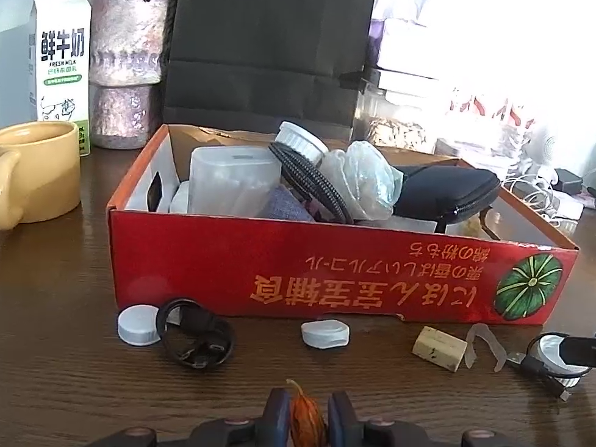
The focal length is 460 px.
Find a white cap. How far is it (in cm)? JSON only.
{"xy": [138, 321], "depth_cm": 25.4}
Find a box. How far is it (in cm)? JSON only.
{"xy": [236, 266], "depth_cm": 26.6}
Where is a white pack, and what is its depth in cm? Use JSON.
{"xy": [60, 13], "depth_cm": 41.8}
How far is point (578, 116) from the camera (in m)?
0.706
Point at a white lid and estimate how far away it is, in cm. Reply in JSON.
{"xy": [321, 335], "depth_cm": 26.7}
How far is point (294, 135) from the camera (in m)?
0.320
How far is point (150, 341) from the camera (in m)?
0.252
